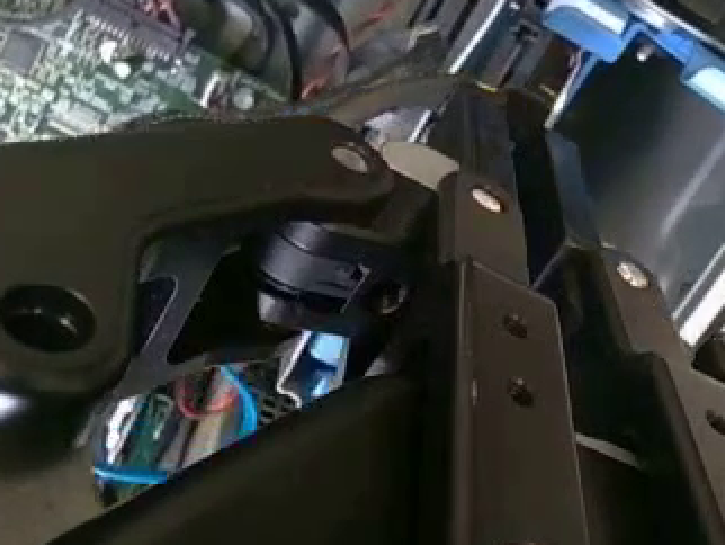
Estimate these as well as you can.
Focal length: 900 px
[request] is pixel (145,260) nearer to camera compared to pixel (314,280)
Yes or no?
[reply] Yes.
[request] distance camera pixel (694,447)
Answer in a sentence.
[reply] Pixel (694,447) is at a depth of 0.087m.
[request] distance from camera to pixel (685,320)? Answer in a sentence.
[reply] The camera is separated from pixel (685,320) by 0.187m.
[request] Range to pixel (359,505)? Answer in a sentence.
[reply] From the lens, pixel (359,505) is about 0.077m away.
